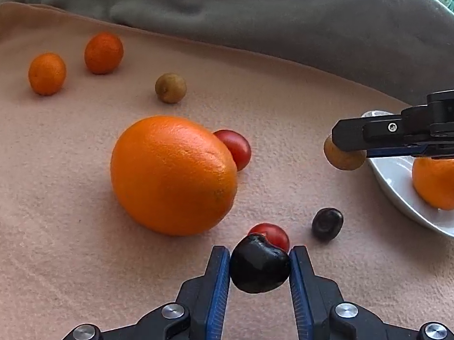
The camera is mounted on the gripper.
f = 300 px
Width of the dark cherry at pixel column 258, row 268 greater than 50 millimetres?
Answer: no
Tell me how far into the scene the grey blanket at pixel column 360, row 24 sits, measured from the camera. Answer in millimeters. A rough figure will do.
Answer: 316
